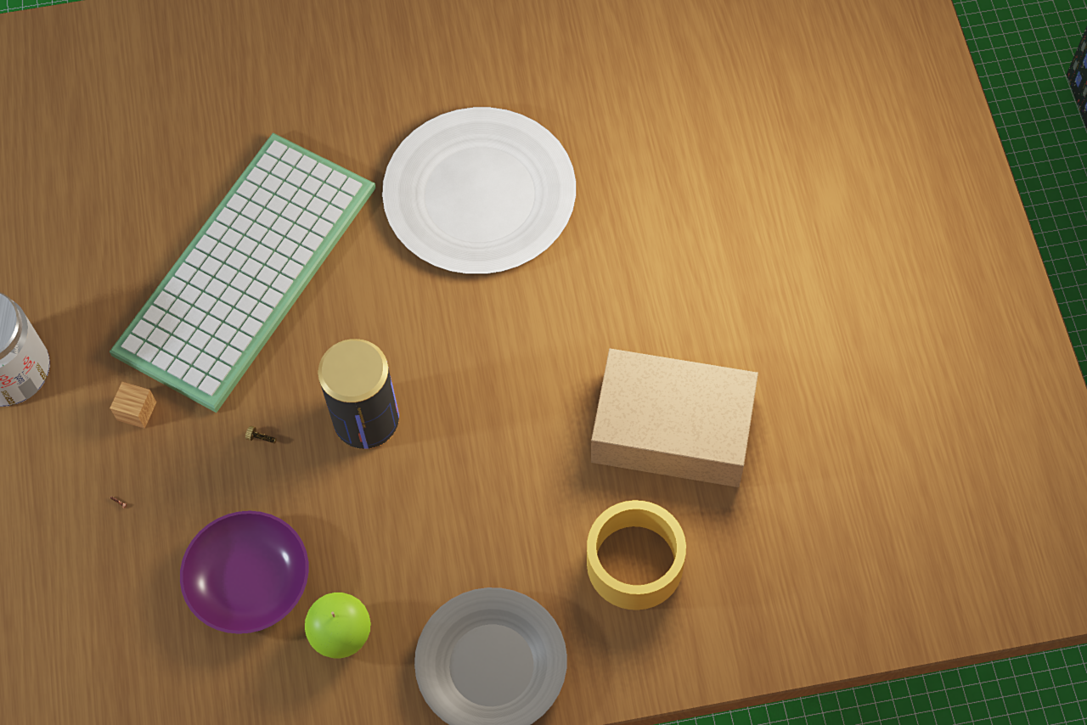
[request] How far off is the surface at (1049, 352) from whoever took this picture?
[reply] around 181 centimeters
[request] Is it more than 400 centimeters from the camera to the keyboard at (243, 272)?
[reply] no
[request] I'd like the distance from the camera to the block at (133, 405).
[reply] around 178 centimeters
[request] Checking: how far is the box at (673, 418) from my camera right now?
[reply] around 173 centimeters
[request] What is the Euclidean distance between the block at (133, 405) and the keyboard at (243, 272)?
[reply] around 18 centimeters
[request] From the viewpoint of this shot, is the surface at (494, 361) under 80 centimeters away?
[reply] no
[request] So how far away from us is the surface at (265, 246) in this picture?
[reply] around 187 centimeters
